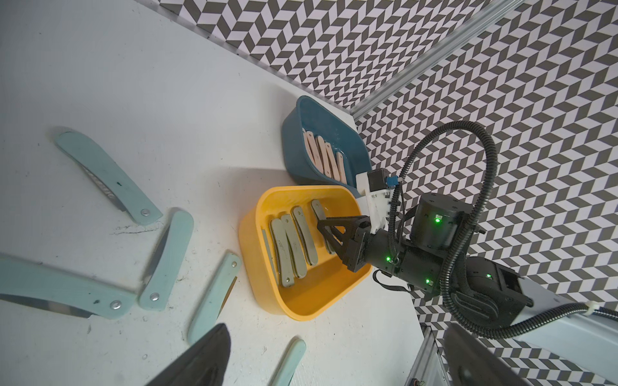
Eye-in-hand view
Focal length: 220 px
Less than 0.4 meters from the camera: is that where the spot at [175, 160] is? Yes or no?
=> Yes
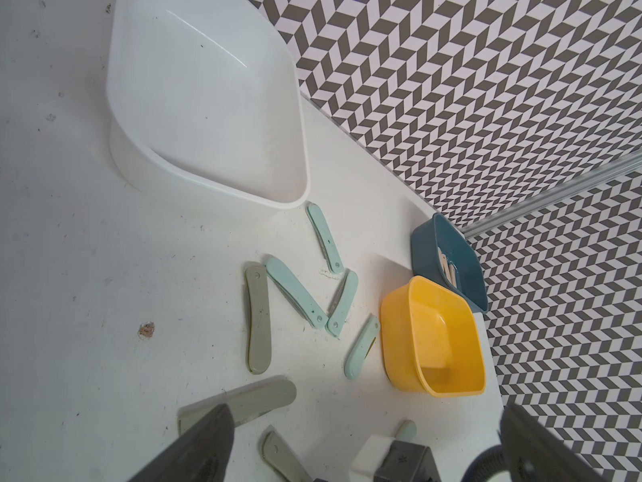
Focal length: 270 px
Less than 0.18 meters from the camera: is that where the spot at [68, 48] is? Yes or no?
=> No
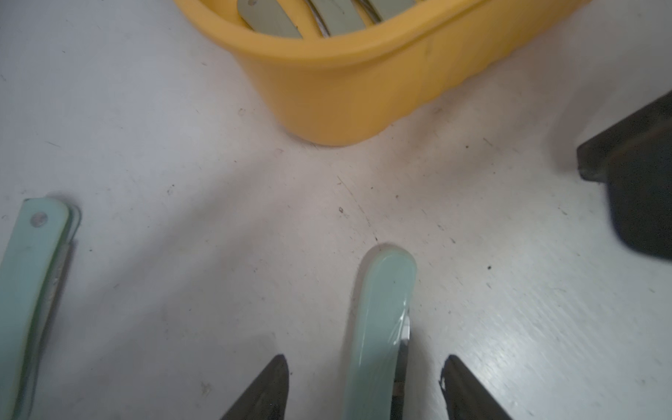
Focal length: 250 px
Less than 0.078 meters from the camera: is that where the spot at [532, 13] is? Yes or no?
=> No
